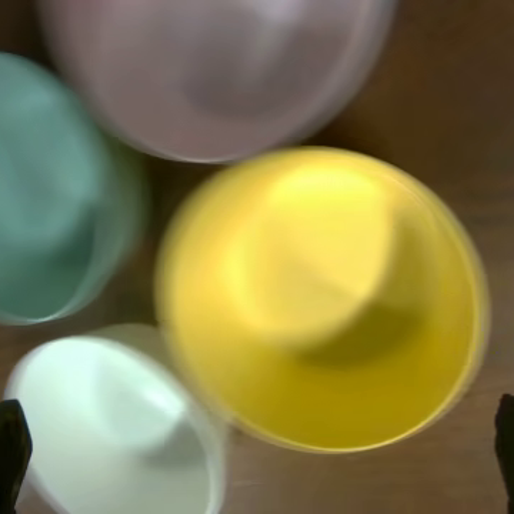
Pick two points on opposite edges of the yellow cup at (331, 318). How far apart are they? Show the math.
Actual span ≈ 11.9 cm
Edges: (260, 158), (387, 443)
Apparent span = √((387 - 260)² + (443 - 158)²) = 312 px
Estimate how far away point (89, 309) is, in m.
0.266
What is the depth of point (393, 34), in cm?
18.0
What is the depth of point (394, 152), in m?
0.191
